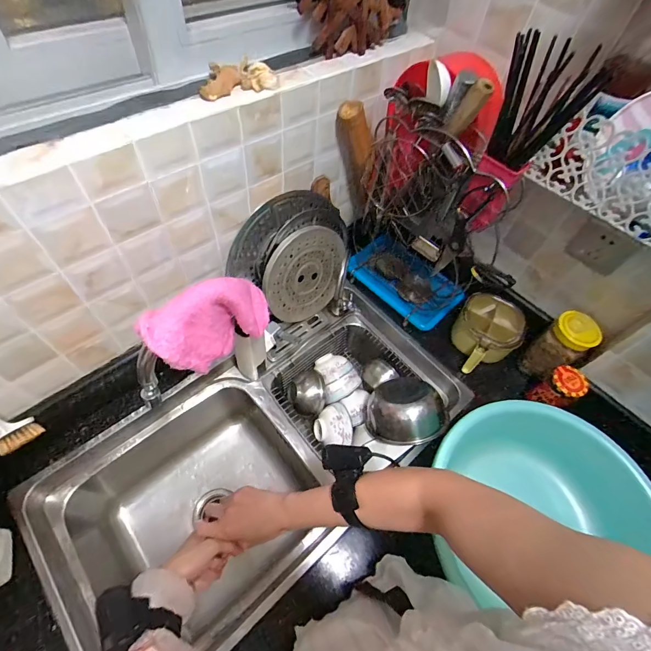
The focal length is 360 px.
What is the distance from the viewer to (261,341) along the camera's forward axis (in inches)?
27.68

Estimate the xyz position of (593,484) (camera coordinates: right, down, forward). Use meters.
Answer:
(0.480, 0.284, 0.649)

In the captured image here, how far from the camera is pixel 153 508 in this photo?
839mm

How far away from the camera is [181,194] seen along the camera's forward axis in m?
0.536

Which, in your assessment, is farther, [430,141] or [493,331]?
[493,331]

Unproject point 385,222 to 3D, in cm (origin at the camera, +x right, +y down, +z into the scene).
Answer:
(12.8, -21.9, 77.2)

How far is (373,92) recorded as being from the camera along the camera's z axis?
0.659 metres

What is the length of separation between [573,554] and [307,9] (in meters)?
0.720

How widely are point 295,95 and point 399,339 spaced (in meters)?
0.553

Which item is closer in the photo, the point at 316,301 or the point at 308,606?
the point at 308,606

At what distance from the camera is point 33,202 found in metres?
0.408

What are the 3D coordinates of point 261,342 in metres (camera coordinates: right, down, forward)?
(-0.124, 0.033, 0.705)

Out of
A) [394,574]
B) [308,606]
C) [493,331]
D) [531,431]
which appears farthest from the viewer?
[493,331]

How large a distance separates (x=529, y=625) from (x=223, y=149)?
0.597 meters

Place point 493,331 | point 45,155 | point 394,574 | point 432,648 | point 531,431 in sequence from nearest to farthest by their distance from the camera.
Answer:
point 432,648 → point 45,155 → point 394,574 → point 531,431 → point 493,331

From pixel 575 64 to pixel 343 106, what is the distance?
33.2 centimetres

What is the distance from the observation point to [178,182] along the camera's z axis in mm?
520

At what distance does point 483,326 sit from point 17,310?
84.7 centimetres

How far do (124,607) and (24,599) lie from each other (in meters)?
0.270

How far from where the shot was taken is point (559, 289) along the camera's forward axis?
0.900 metres

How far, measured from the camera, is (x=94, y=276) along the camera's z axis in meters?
0.529

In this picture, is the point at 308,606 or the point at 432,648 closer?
the point at 432,648

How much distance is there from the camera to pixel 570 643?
0.203 metres
